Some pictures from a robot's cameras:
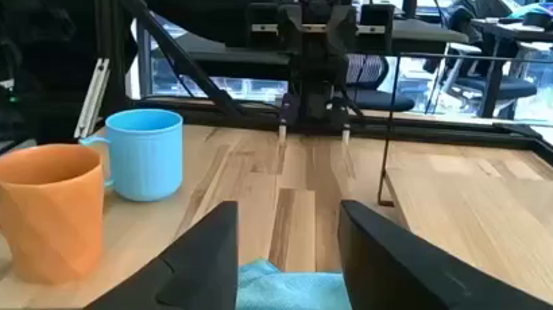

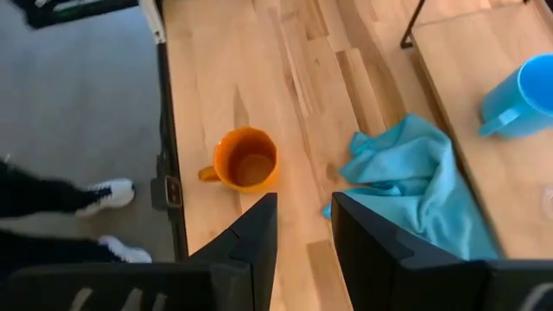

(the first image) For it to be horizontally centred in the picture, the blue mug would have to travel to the right.
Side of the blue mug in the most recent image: right.
